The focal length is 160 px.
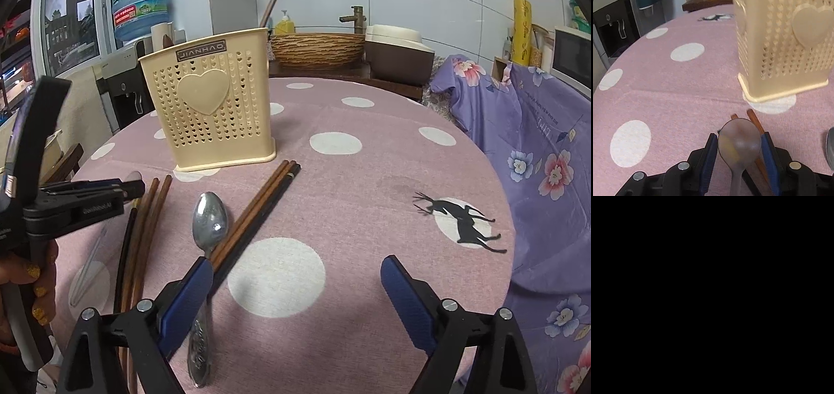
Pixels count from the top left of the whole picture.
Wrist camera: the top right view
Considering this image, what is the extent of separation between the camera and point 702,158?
89mm

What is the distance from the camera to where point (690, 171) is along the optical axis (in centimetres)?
7.7

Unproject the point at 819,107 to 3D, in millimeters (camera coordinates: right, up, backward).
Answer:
(133, -12, -163)

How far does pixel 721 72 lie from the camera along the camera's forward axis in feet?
0.775

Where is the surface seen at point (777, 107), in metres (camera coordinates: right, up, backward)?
(0.077, -0.012, -0.174)

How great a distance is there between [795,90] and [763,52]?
0.084 m

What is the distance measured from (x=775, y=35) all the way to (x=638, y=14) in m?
0.723

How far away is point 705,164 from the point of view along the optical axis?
0.277ft

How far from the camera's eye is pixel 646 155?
15.9cm

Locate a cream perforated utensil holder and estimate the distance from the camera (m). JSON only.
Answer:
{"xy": [790, 41], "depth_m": 0.129}

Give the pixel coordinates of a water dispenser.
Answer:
[613,16]

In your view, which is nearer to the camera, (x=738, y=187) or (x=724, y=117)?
(x=738, y=187)

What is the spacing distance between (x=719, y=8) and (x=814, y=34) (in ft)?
1.520

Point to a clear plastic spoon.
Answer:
(738, 145)

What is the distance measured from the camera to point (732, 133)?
0.124 meters

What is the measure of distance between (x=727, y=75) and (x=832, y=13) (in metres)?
0.166

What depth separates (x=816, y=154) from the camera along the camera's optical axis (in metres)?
0.126

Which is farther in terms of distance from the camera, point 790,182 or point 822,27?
point 822,27

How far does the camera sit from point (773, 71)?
6.12 inches

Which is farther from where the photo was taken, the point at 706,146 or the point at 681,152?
the point at 681,152
